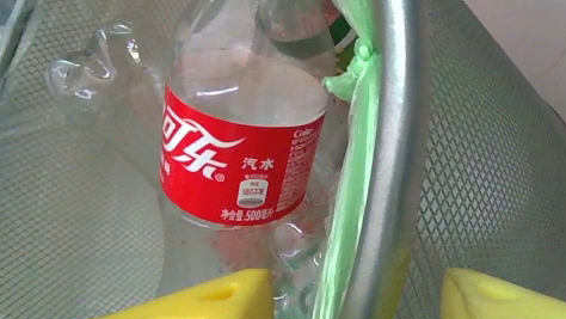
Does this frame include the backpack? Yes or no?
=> No
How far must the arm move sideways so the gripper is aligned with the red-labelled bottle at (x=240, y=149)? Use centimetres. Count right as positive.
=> -4.0
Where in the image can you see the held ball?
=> No held ball in this image
